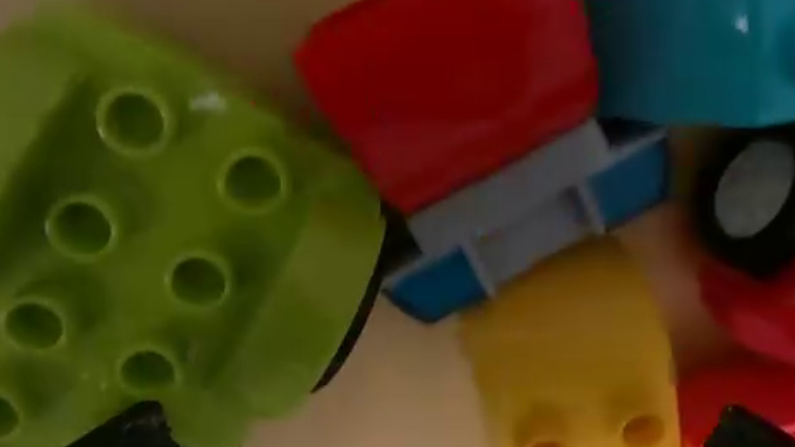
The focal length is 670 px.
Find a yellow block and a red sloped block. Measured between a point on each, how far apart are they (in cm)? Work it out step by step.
Yellow block: at (569, 348), depth ≈ 10.8 cm
Red sloped block: at (460, 65), depth ≈ 8.2 cm
Offset in the image plane ≈ 4.4 cm
Depth offset = 10.8 - 8.2 = 2.6 cm
Total distance = √(offset in the image plane² + depth offset²) = √(4.4² + 2.6²) = 5.1 cm
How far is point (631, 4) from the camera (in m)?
0.091
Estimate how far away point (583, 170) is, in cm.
9.8
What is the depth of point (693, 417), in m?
0.118
